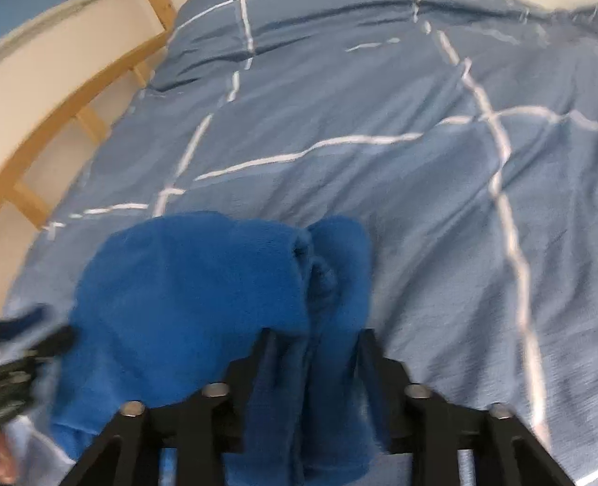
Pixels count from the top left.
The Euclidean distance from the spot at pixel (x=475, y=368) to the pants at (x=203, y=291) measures 14.6 cm.
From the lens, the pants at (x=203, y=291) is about 13.6 cm away.
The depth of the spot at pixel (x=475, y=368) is 11.9 cm.
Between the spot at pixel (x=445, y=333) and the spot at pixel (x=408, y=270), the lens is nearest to the spot at pixel (x=445, y=333).
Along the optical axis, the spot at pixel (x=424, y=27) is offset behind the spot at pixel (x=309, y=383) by 25.7 cm.
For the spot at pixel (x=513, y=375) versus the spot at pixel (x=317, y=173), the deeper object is the spot at pixel (x=317, y=173).
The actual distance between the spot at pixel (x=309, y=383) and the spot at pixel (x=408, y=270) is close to 9.4 cm.
